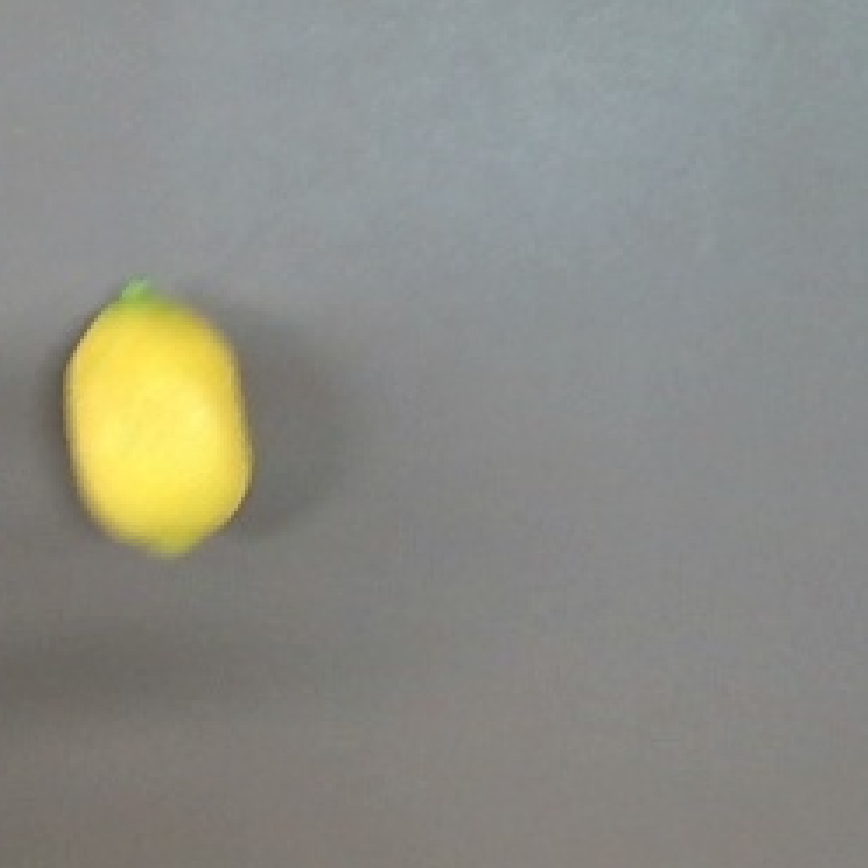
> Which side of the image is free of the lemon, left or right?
right
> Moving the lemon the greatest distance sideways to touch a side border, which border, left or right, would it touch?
right
